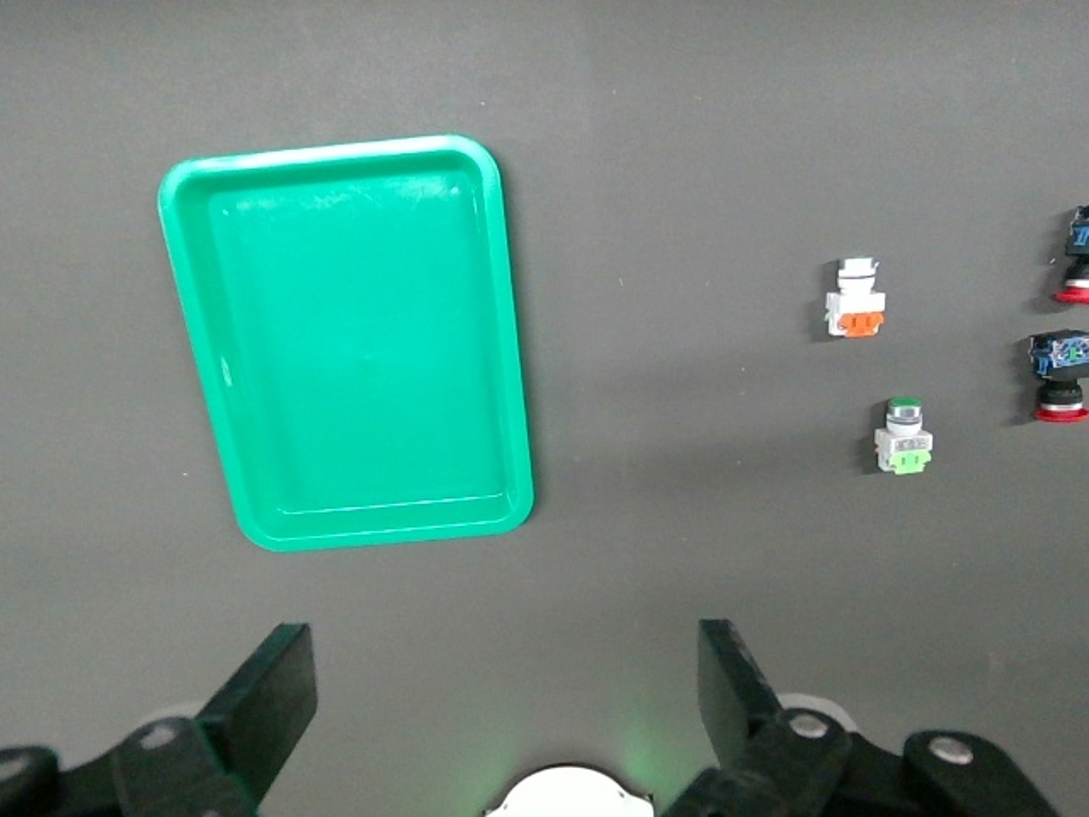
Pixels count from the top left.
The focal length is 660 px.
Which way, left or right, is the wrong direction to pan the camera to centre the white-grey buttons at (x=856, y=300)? Left.
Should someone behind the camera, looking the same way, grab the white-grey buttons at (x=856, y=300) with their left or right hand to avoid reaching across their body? Right.
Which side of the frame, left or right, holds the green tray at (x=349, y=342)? Left.
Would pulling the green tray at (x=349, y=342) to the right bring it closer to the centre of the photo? Yes.
